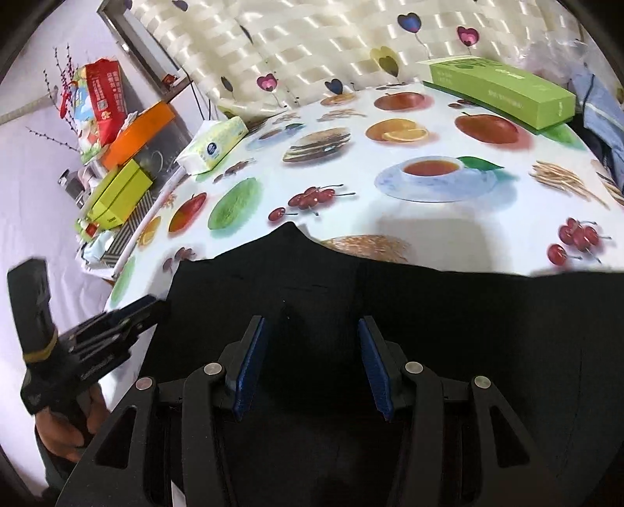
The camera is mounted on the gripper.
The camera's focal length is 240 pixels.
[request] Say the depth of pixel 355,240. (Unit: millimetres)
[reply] About 175 millimetres
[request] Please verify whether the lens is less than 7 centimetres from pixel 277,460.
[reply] No
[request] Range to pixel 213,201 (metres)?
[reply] About 0.319 metres
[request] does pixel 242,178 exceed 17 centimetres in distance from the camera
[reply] Yes
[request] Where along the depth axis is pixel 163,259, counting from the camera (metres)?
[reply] About 0.293 metres
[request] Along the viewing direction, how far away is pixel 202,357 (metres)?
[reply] About 0.159 metres
